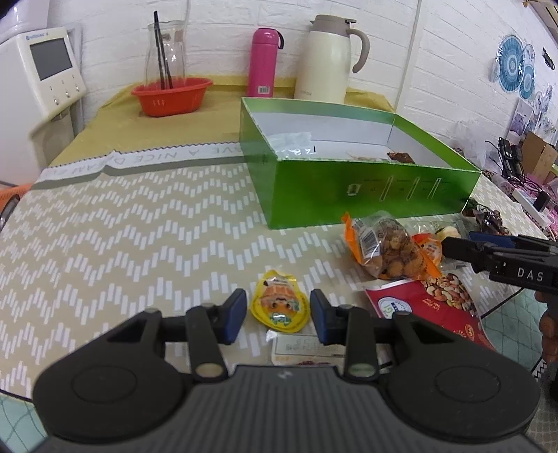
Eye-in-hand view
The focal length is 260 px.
Measured from the camera, the farther of the spot at pixel 426,157 and the bench at 122,226 is the spot at pixel 426,157.
The spot at pixel 230,70 appears at a camera distance of 56.7 centimeters.
By my estimate, the spot at pixel 178,360 is 13.2 centimeters from the camera.
Between the spot at pixel 163,25 and the spot at pixel 326,56, the more distant from the lens is the spot at pixel 326,56.
